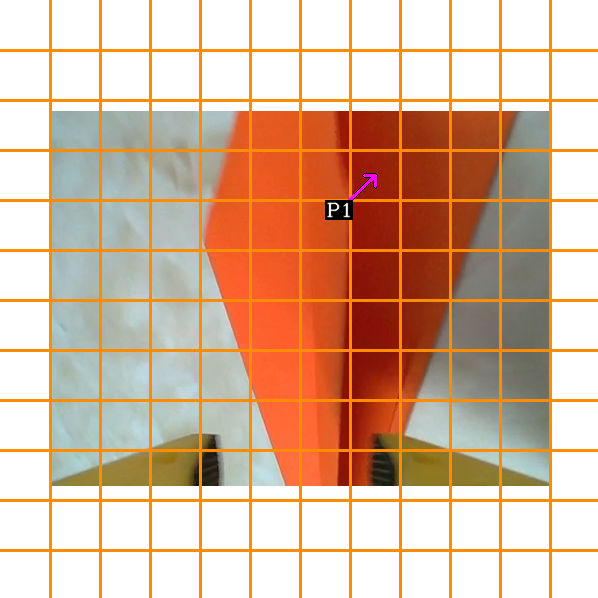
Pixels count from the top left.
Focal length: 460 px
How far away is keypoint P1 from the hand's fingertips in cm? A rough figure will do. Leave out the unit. 8
